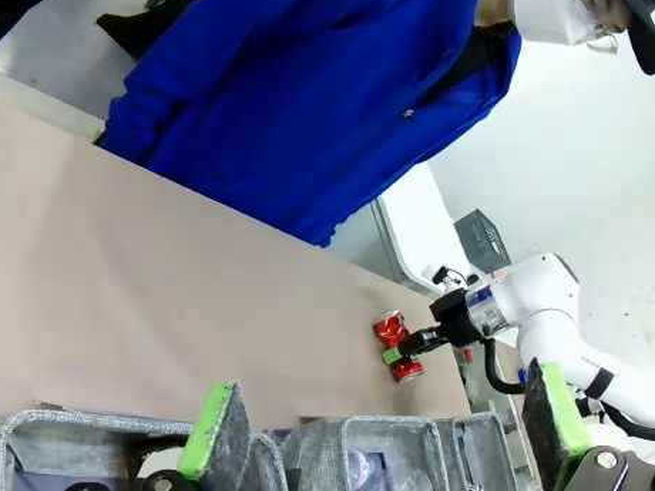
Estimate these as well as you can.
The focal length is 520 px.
true distance the spot at x=10, y=226 to the spot at x=134, y=246 (mm)	136
lens-to-spot at x=429, y=380 distance (mm)	866
the spot at x=383, y=362 depth estimate (mm)	773
the spot at x=27, y=145 distance to camera (mm)	439
nearer to lens (the spot at x=10, y=226 / the spot at x=341, y=399)	spot at x=10, y=226
sensor-to-spot at x=155, y=316 distance (mm)	486
the spot at x=134, y=246 distance from lens (mm)	501
